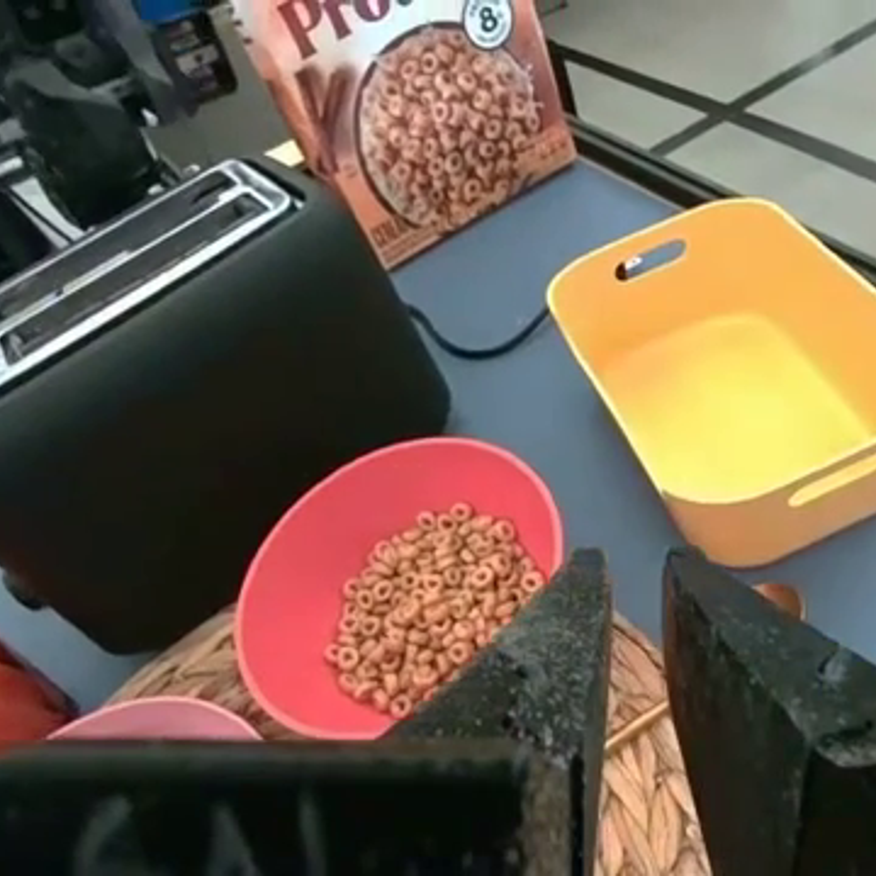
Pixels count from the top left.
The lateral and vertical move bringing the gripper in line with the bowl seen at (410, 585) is 8.3 cm left and 14.7 cm down.
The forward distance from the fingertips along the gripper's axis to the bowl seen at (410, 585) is 24.4 cm.
